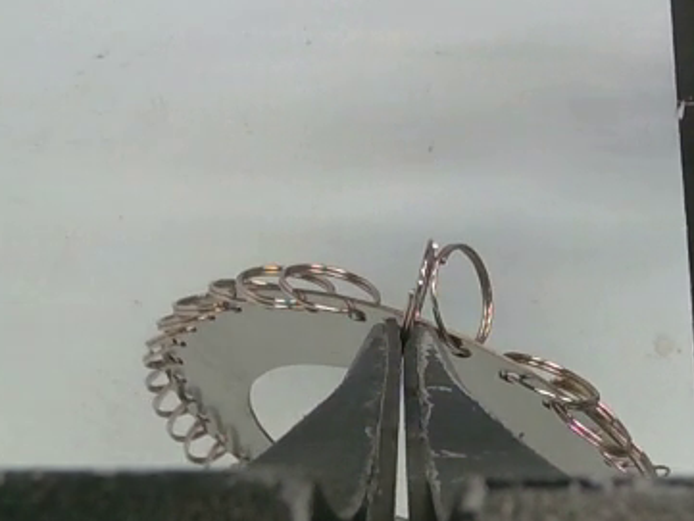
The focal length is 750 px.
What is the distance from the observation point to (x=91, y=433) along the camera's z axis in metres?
0.418

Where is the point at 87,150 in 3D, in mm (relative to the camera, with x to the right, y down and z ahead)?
(-193, -82, 578)

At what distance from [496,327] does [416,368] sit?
30.6 centimetres

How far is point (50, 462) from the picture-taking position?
412mm

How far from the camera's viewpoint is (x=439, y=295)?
43.5 cm

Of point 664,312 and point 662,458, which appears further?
point 664,312

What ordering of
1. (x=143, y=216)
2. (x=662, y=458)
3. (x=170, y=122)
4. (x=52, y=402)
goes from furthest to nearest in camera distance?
1. (x=170, y=122)
2. (x=143, y=216)
3. (x=52, y=402)
4. (x=662, y=458)

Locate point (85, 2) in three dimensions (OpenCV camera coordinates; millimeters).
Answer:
(-245, -243, 723)

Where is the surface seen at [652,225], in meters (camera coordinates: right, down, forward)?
(0.185, -0.021, 0.439)

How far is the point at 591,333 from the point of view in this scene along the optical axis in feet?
1.313

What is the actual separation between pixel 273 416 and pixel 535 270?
0.170 metres

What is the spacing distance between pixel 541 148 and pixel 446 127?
0.227ft

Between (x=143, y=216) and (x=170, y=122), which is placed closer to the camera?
(x=143, y=216)

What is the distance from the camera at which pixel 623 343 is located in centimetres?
39.3

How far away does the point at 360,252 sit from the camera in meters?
0.465

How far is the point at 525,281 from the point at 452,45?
0.789 feet

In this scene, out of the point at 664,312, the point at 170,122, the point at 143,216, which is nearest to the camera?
the point at 664,312

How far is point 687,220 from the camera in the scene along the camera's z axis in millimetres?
440

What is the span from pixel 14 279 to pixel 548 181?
1.154ft

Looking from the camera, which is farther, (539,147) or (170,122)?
(170,122)

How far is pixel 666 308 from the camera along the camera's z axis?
0.401 m

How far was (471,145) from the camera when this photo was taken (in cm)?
50.9

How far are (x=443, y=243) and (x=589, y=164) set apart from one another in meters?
0.114
